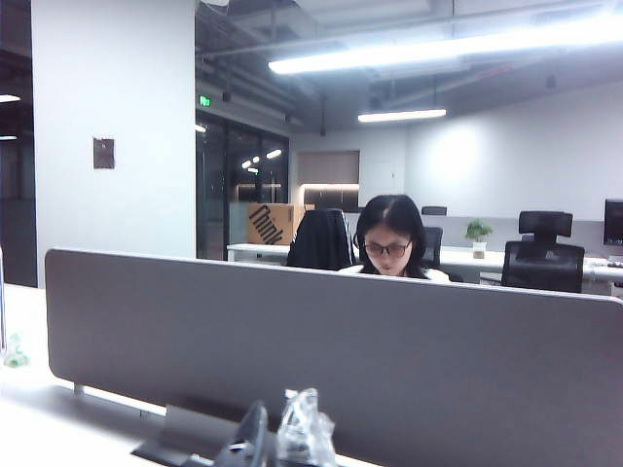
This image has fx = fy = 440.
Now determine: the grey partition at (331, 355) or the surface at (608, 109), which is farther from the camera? surface at (608, 109)
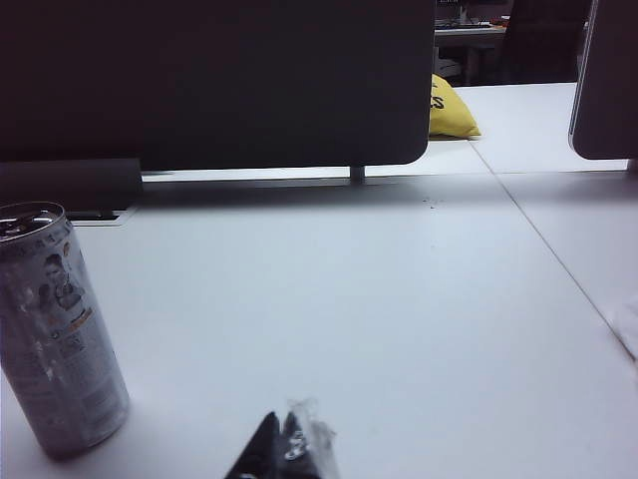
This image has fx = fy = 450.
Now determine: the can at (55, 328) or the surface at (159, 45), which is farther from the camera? surface at (159, 45)
